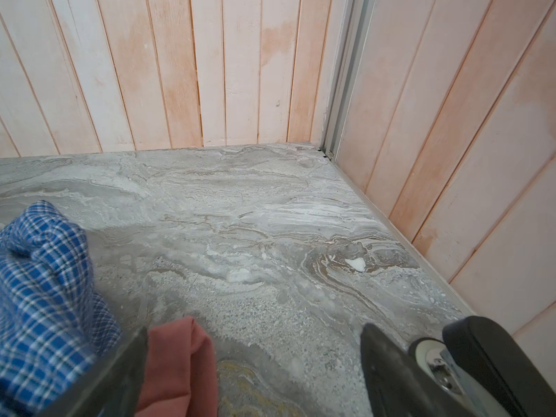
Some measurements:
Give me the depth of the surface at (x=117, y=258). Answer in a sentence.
It's 24 cm away.
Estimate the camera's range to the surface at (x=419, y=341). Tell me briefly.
Depth: 21 cm.
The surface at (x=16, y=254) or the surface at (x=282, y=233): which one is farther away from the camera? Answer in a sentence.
The surface at (x=282, y=233) is more distant.
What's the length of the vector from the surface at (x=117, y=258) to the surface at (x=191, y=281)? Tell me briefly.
Roughly 9 cm.
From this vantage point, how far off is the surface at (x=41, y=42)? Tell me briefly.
Somewhere near 33 cm.
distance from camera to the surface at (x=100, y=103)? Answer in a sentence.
It's 39 cm away.
